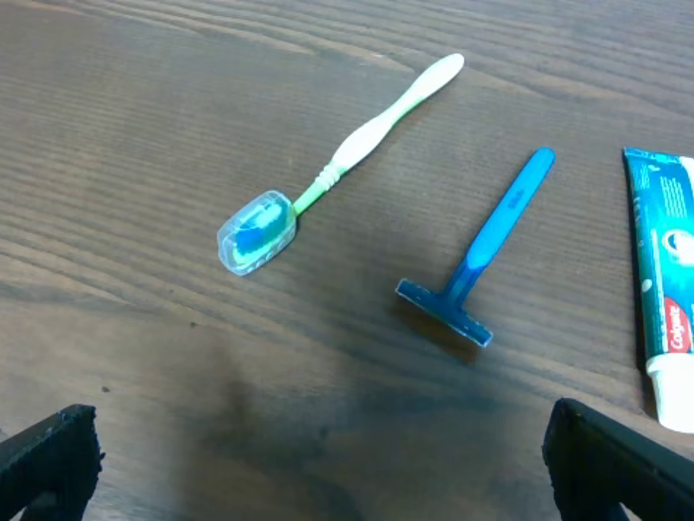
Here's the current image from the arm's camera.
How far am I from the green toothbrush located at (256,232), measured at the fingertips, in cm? Roughly 11.3 cm.
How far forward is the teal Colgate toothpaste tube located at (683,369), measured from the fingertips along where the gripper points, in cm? Roughly 6.5 cm.
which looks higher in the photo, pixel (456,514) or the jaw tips The jaw tips.
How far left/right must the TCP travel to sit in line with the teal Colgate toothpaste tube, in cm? Right by 13.6 cm.
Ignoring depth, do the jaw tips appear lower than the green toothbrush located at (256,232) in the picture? Yes.
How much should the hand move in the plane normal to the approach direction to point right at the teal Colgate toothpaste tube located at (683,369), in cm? Right by 13.6 cm, then down by 3.8 cm.
